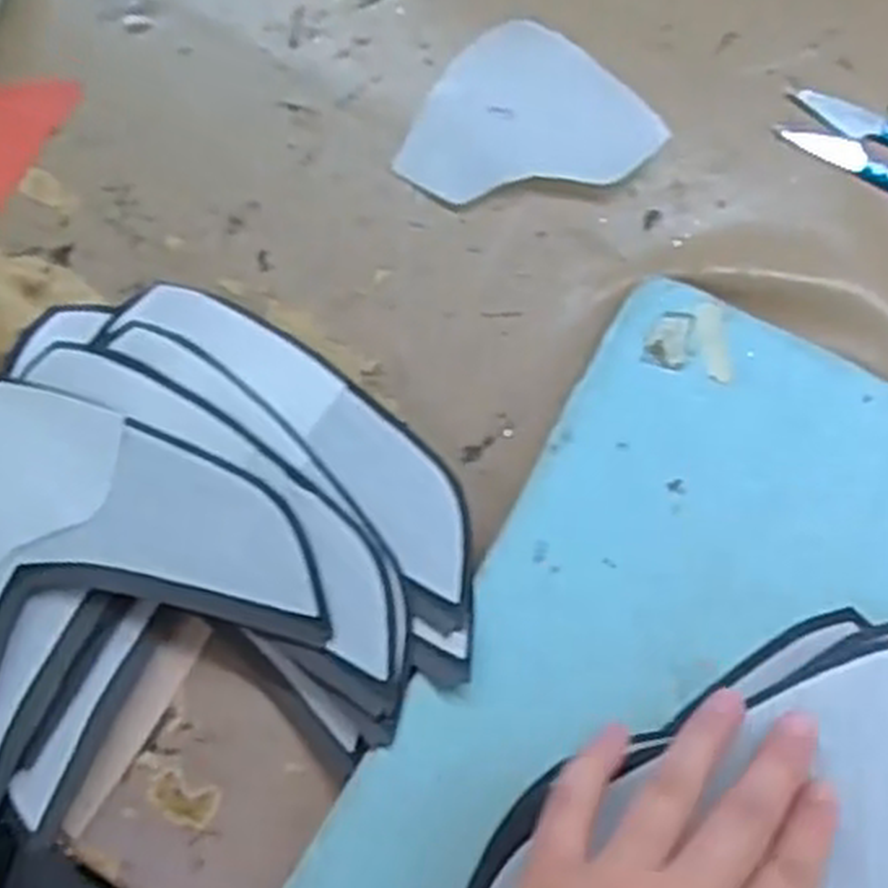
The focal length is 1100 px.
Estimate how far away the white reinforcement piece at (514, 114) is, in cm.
47.1
